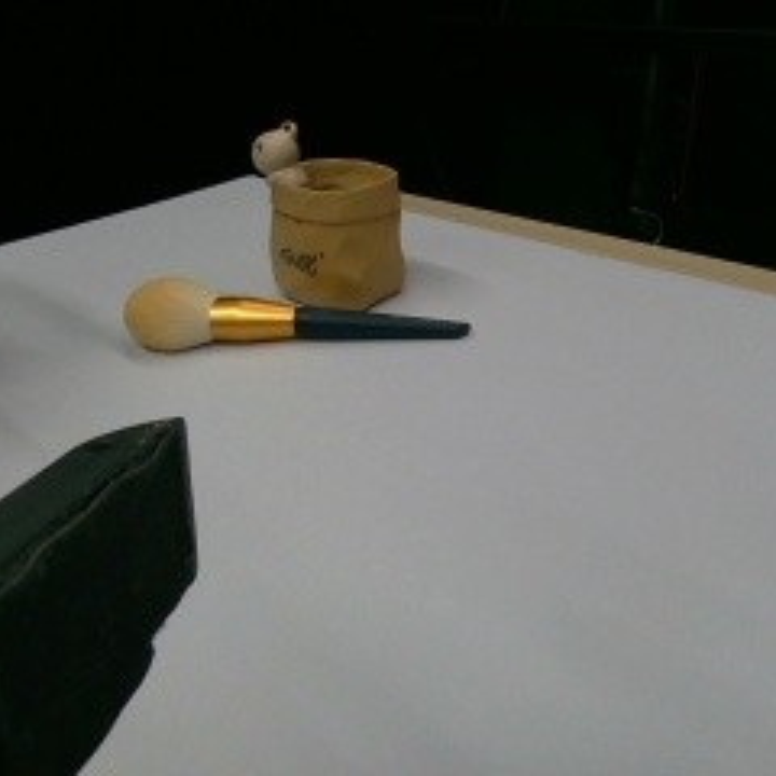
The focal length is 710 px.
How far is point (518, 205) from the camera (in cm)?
169.0
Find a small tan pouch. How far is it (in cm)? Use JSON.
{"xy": [334, 195], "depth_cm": 39.3}
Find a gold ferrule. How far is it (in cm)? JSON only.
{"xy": [250, 318], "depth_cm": 39.4}
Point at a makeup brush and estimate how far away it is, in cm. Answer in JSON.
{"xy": [176, 315], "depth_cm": 38.3}
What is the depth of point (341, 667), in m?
0.22
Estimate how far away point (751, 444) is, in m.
0.31
